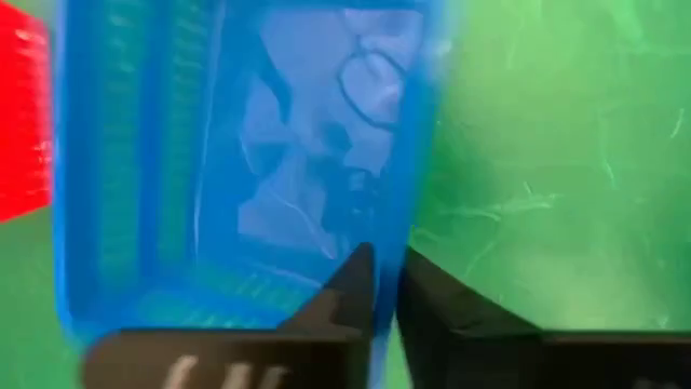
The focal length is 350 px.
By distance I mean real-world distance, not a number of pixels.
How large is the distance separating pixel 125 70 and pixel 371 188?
0.331ft

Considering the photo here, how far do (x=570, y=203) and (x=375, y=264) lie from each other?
8.2 centimetres

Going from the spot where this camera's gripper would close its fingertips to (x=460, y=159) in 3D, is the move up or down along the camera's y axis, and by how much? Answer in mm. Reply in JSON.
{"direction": "up", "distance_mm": 33}

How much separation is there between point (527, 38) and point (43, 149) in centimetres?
22.1

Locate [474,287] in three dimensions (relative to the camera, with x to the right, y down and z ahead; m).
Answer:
(0.051, 0.037, 0.141)

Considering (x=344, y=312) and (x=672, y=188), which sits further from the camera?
(x=672, y=188)

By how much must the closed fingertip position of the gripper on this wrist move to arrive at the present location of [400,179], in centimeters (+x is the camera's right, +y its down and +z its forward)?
(1.0, -2.5, 3.0)

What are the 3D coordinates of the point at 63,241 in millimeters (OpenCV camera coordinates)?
(-101, 16, 123)

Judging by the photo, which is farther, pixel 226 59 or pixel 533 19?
pixel 226 59

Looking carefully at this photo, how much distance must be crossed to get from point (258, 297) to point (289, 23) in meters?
0.115

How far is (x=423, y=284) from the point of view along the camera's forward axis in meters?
0.077

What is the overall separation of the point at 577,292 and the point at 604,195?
0.125 ft

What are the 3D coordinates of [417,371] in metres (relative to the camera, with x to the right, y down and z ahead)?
(0.016, 0.040, 0.080)

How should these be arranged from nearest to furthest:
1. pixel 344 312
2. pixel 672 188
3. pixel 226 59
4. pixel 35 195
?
pixel 344 312 → pixel 672 188 → pixel 226 59 → pixel 35 195

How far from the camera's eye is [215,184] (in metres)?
0.159

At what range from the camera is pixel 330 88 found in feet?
0.463

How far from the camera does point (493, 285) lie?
0.140 metres

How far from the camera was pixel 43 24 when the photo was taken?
171 mm

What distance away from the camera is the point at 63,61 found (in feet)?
0.357

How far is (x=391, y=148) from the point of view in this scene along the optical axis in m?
0.138

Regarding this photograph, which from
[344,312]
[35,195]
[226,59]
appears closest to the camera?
[344,312]

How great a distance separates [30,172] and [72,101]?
0.084 metres

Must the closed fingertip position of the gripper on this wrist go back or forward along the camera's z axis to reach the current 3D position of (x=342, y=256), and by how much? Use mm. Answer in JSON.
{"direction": "forward", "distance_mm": 40}

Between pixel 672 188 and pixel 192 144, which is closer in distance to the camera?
pixel 672 188

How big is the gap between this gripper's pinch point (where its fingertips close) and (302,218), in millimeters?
53

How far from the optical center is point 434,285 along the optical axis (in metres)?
0.075

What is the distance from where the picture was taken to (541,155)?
129mm
